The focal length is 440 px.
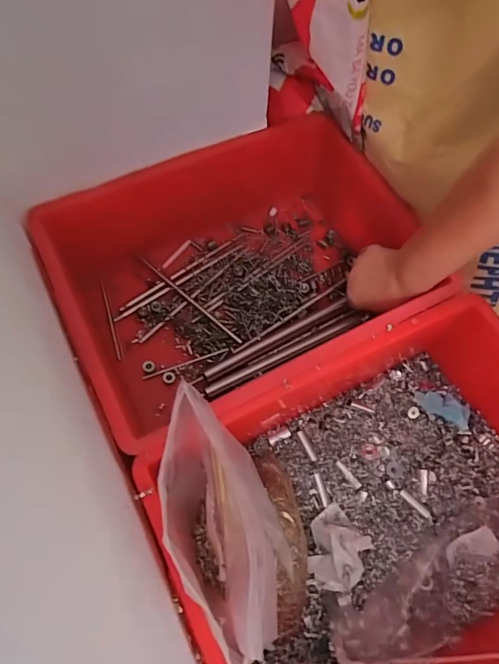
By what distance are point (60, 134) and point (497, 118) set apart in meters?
0.53

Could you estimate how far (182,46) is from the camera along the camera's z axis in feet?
1.44

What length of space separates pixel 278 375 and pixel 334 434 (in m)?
0.14

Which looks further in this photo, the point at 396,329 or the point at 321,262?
the point at 321,262

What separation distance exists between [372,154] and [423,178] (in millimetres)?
79

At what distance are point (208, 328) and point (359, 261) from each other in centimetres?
21.1

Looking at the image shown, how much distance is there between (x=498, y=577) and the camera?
45.2cm

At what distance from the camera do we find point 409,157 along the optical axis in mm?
465

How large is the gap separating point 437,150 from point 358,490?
0.37m

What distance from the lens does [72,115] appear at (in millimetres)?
564

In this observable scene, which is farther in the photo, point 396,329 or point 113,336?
point 113,336

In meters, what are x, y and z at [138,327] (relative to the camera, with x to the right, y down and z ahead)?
(-0.147, -0.006, 0.578)

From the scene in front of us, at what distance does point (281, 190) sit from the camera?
64.3 centimetres

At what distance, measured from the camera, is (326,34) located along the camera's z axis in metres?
0.41

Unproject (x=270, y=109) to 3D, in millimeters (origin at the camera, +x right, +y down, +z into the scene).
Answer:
(26, -284, 560)

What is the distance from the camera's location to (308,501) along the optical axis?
1.595 feet

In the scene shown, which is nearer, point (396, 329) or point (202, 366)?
point (396, 329)

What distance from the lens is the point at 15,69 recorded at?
49.1 cm

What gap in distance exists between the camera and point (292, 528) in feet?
1.39

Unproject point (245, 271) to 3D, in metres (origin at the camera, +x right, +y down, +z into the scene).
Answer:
(-0.005, -0.086, 0.619)

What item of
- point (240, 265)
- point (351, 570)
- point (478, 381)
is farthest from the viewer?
point (240, 265)

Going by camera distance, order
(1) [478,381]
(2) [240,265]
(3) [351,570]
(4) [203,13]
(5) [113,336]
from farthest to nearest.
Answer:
(2) [240,265]
(5) [113,336]
(1) [478,381]
(3) [351,570]
(4) [203,13]

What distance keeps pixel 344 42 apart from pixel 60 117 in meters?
0.37
